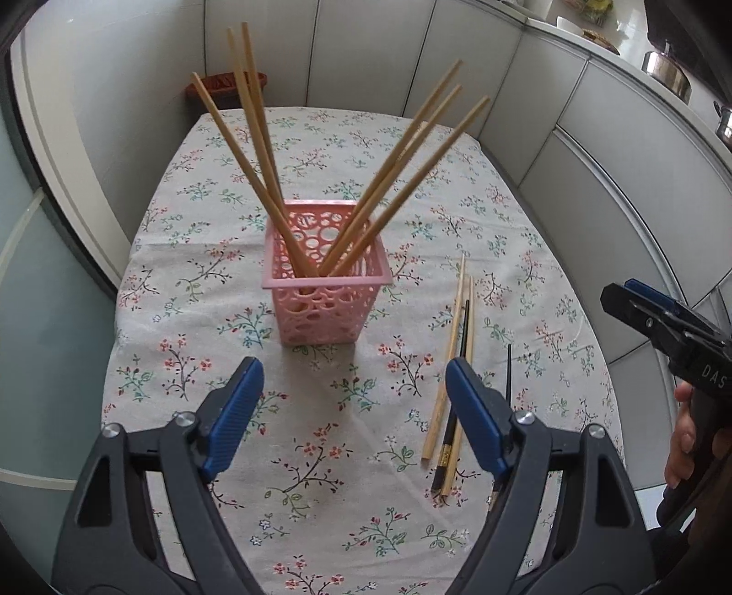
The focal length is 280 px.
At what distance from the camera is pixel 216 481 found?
159mm

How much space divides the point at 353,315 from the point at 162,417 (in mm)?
182

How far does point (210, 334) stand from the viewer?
0.741ft

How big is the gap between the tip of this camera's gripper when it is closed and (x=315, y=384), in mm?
105

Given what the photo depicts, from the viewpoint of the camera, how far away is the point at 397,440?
20.4cm

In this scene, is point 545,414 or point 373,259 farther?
point 545,414

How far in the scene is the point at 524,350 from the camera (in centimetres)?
26.8

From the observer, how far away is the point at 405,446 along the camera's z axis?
20.2cm

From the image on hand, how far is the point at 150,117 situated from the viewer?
0.45m

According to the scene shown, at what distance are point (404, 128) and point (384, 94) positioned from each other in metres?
0.61

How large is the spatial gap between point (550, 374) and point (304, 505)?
0.935 feet

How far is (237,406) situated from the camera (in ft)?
0.27

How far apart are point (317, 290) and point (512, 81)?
1255 mm

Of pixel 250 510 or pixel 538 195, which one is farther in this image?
pixel 538 195

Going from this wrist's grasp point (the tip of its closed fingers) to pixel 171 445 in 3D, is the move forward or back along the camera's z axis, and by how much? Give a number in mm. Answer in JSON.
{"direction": "back", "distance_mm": 74}

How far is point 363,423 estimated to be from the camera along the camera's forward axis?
20.8 cm

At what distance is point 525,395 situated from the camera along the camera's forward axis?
238mm

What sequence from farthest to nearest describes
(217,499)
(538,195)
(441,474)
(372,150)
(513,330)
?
(538,195)
(372,150)
(513,330)
(441,474)
(217,499)

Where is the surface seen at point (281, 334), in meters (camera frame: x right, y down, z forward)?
(-0.056, 0.036, 0.213)

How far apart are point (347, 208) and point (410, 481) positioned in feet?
0.72

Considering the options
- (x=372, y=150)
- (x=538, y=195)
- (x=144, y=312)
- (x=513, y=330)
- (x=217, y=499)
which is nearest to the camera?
(x=217, y=499)

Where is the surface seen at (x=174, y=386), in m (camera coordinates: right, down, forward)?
(-0.151, 0.083, 0.192)

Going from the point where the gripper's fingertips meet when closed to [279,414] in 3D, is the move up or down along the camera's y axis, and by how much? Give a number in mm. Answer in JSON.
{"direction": "down", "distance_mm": 65}

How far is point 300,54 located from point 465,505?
3.893ft

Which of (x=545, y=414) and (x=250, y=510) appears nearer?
(x=250, y=510)

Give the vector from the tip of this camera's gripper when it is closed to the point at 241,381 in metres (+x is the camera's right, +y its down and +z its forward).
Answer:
(-0.040, -0.001, -0.039)

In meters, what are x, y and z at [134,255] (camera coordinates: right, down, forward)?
(-0.250, -0.037, 0.248)
